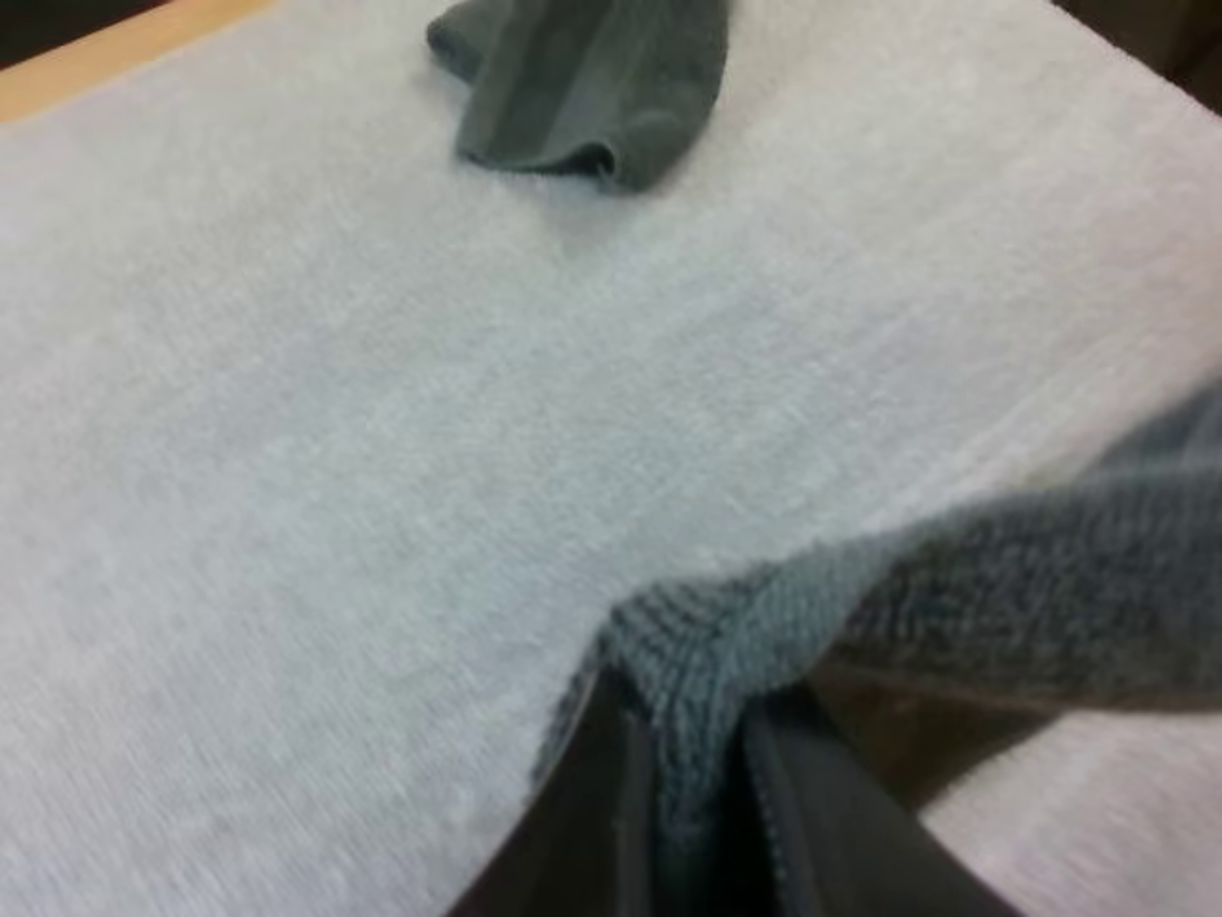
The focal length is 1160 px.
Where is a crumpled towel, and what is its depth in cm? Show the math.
Pixel: (581, 88)
Edge pixels: (468, 96), (716, 96)
Apparent size = 716 - 468 = 248 px
Real size ≈ 11.8 cm
Distance = focal length * real size / apparent size = 1160 * 11.8 / 248 = 55.2 cm
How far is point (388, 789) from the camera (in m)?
0.387
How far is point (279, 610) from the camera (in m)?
0.418
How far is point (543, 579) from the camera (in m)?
0.430
